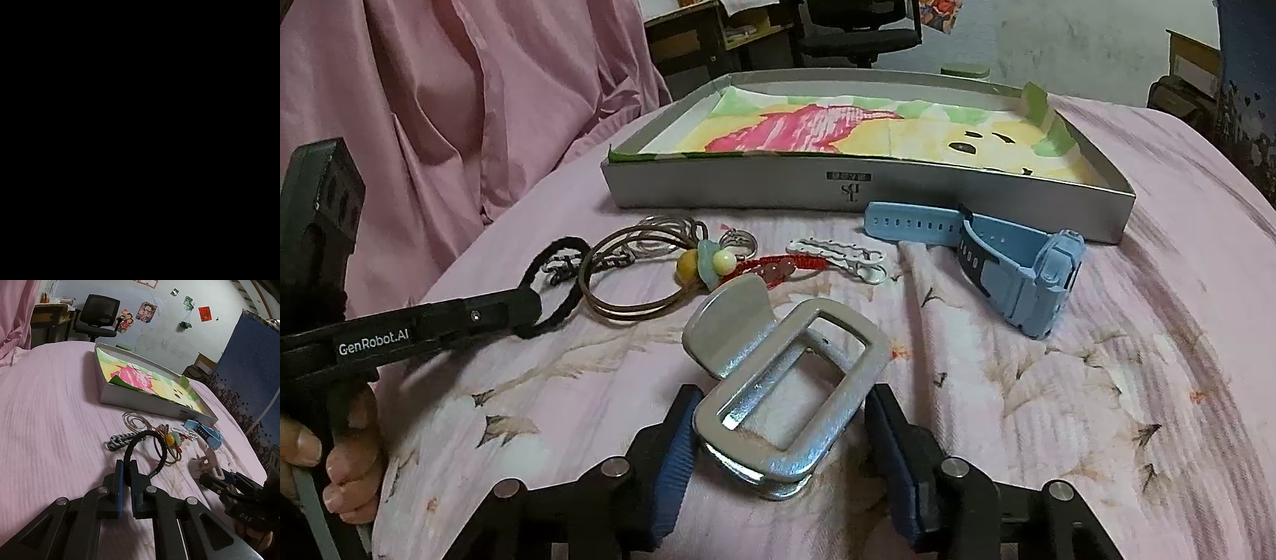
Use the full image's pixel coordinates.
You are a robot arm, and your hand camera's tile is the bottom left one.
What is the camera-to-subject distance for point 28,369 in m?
0.17

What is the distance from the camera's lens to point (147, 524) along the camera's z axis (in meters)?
0.08

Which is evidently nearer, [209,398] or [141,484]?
[141,484]

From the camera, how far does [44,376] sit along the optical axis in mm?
171

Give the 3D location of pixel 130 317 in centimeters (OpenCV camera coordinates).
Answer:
(-9.0, -156.1, 157.3)

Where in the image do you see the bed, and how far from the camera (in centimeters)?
(42,409), 12.5 centimeters

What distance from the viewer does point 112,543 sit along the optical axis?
0.198 feet

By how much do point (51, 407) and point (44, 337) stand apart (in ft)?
6.45

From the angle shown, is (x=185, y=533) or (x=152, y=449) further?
(x=152, y=449)

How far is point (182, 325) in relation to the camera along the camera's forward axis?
72.09 inches

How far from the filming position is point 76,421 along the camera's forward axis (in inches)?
5.42

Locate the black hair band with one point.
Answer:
[138, 439]

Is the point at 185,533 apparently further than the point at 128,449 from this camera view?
No

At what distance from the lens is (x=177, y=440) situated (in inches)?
7.43

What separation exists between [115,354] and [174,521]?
0.41 metres

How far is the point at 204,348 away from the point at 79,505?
10.321 ft

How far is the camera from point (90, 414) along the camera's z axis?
157 mm

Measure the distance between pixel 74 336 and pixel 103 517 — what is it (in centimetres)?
211.6

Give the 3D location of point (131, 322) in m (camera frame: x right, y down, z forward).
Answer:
(-0.079, -1.509, 1.639)
